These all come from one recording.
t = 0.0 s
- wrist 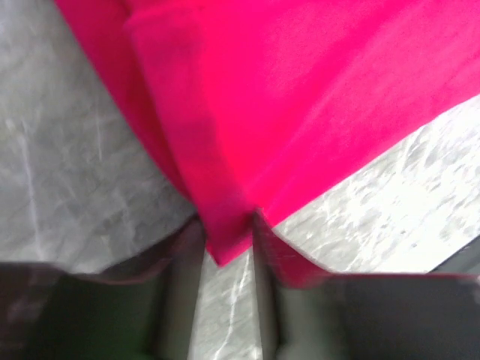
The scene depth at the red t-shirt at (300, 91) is 5.6 inches.
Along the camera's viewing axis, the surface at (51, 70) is 3.7 inches out.
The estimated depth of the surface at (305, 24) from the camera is 5.0 inches.
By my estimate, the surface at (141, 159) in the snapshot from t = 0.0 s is 4.9 inches from the camera.
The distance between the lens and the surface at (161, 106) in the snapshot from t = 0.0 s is 4.4 inches.
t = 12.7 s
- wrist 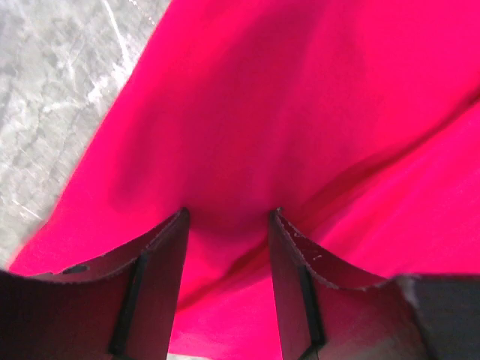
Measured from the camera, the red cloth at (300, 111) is 4.7 inches away.
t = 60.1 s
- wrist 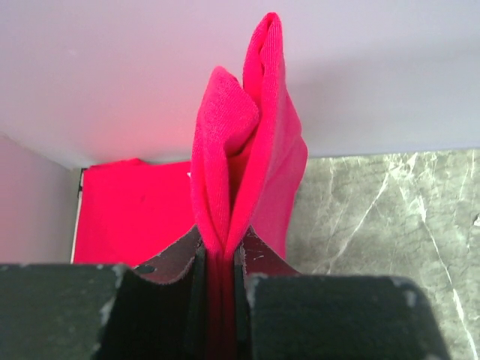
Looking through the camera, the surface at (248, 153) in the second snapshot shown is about 5.1 inches away.
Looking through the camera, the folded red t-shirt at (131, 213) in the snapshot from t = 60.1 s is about 15.5 inches away.
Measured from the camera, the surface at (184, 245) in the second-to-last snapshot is 5.5 inches away.
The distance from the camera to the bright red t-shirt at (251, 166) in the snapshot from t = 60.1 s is 4.0 inches.
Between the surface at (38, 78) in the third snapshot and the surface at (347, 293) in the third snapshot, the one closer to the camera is the surface at (347, 293) in the third snapshot.
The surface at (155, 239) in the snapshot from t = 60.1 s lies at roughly 14.9 inches from the camera.
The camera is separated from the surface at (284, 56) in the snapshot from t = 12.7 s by 4.4 inches.
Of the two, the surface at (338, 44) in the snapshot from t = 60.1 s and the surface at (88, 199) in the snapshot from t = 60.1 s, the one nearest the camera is the surface at (338, 44) in the snapshot from t = 60.1 s.
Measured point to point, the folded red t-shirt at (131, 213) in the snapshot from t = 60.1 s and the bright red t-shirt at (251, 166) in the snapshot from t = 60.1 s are 13.0 inches apart.
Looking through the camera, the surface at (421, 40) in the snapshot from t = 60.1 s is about 7.8 inches away.
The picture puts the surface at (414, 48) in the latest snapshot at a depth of 8.1 inches.
